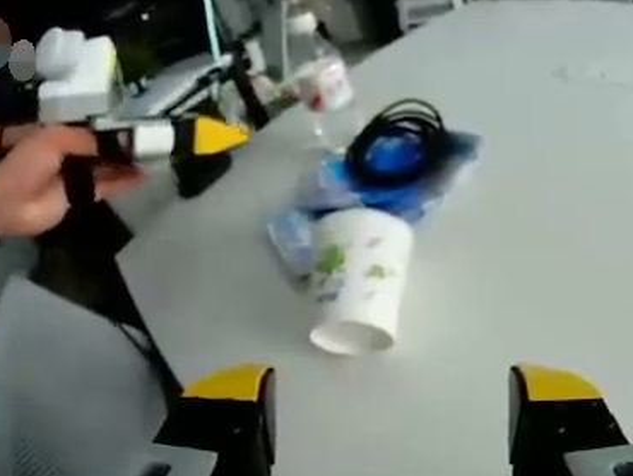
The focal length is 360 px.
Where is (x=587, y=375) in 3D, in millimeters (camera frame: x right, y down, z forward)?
(148, 84, 153)

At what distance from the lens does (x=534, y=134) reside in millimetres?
321

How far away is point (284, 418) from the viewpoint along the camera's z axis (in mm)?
223

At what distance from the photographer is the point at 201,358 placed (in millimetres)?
293

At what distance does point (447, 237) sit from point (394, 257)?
0.242ft

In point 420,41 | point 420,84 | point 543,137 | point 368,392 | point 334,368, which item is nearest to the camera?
point 368,392

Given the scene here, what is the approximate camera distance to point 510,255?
23.7 centimetres

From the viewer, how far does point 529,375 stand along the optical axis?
85 mm

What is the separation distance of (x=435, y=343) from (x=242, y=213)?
0.293m

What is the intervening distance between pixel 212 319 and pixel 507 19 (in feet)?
2.835

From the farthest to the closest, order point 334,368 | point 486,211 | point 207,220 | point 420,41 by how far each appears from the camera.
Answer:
point 420,41
point 207,220
point 486,211
point 334,368

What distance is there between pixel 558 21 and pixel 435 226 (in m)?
0.674

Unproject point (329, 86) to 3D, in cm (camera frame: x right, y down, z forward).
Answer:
(1.1, -17.1, 38.6)

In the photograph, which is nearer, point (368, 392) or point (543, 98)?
point (368, 392)

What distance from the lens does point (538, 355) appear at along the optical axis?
17.9cm

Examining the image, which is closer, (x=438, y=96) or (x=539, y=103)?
(x=539, y=103)

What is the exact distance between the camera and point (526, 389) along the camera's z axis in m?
0.080

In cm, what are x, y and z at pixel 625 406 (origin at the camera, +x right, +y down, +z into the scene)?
(16.0, 9.9, 12.7)

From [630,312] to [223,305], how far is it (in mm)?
328

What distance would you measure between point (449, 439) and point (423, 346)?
66 mm

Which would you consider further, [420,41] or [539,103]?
[420,41]

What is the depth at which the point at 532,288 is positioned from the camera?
210mm

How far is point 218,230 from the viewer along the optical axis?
0.434 metres
